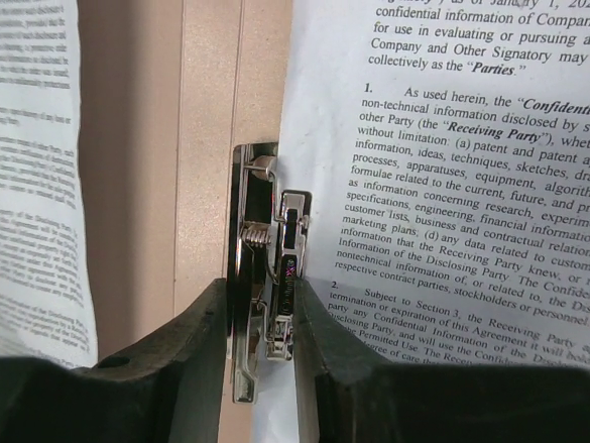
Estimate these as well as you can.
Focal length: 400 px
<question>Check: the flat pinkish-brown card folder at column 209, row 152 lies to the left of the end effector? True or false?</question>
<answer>True</answer>
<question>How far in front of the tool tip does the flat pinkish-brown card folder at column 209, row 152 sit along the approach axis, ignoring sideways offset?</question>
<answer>Approximately 1.5 in.</answer>
